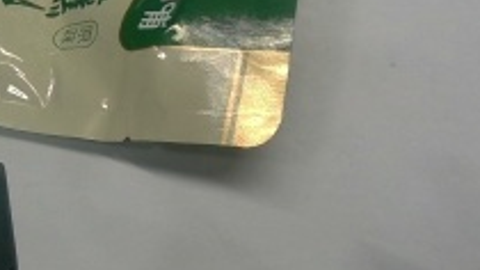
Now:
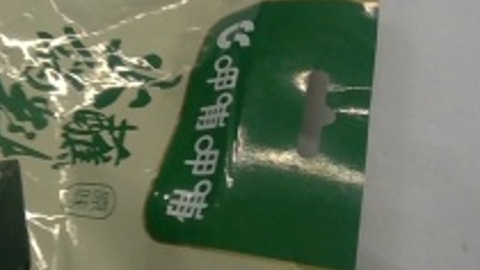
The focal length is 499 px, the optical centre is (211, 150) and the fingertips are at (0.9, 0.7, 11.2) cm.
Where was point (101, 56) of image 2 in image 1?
out of view
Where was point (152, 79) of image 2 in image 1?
out of view
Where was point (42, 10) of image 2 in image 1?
out of view
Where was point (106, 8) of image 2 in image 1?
out of view
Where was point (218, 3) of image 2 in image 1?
out of view
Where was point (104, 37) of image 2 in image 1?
out of view
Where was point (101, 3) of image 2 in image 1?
out of view
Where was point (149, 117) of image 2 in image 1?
out of view
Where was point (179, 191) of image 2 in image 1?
[149, 12]
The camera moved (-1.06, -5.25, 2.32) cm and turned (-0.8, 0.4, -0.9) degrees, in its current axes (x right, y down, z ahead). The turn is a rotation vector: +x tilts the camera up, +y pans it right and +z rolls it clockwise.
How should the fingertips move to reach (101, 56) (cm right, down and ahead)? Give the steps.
Match in image 1: out of view, so can't triangulate
Estimated depth ≈ 15.6 cm
Right of the camera = (x - centre x) · depth / focal length = (101 - 211) · 15.6 / 499 = -3.4 cm
Down from the camera = (y - centre y) · depth / focal length = (56 - 150) · 15.6 / 499 = -2.9 cm
Offset = (right, down, depth) - fingertips = (-3.4, -2.9, 15.6) - (0.9, 0.7, 11.2) = (-4.3, -3.6, 4.4) cm
Between the fingers? no
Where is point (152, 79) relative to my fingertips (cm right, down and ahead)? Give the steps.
Match in image 1: out of view, so can't triangulate
Estimated depth ≈ 14.9 cm
Right of the camera = (x - centre x) · depth / focal length = (152 - 211) · 14.9 / 499 = -1.8 cm
Down from the camera = (y - centre y) · depth / focal length = (79 - 150) · 14.9 / 499 = -2.1 cm
Offset = (right, down, depth) - fingertips = (-1.8, -2.1, 14.9) - (0.9, 0.7, 11.2) = (-2.7, -2.8, 3.7) cm
Between the fingers? no
